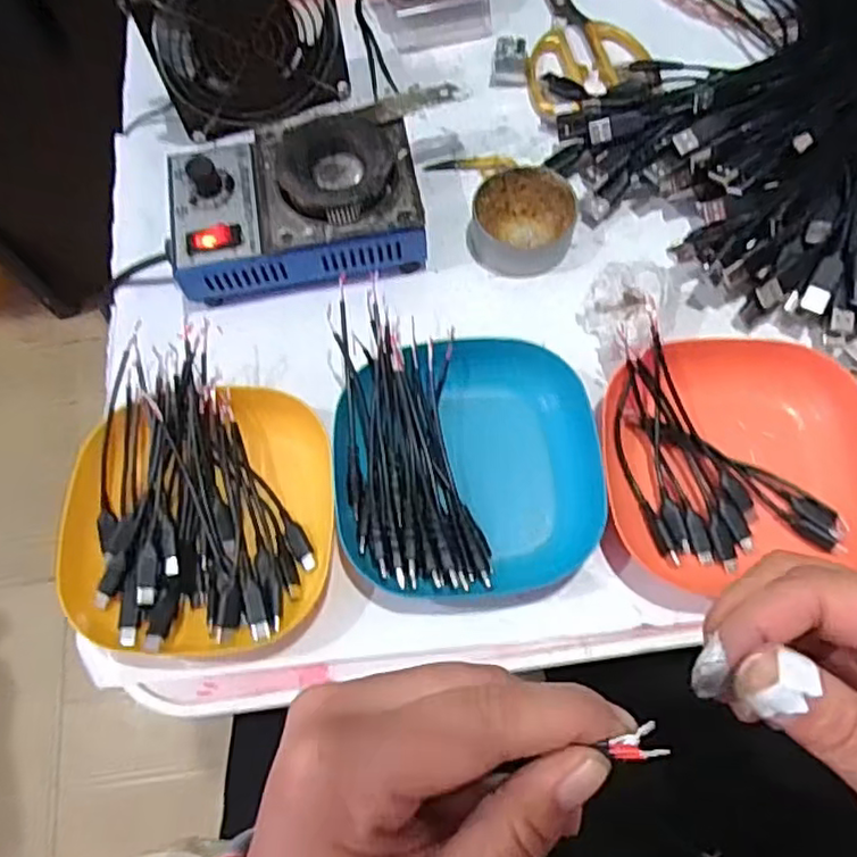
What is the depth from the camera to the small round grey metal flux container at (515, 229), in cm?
45.1
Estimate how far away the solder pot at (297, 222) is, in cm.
44.1
